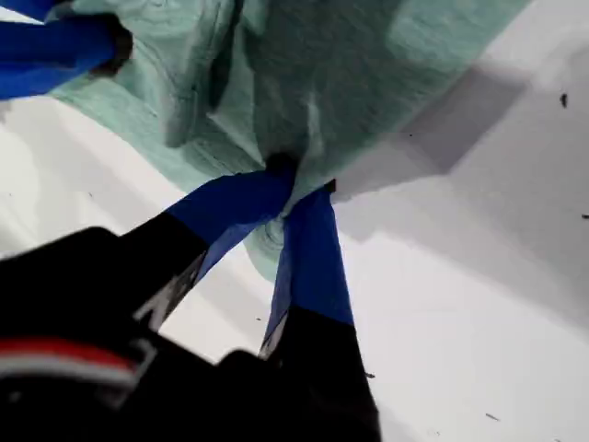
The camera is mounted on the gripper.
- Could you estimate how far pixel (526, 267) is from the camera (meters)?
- 0.115 m
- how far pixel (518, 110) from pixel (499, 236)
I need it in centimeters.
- 3.3 cm
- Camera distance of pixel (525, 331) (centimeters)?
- 12.5 cm
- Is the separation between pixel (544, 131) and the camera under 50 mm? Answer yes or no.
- No
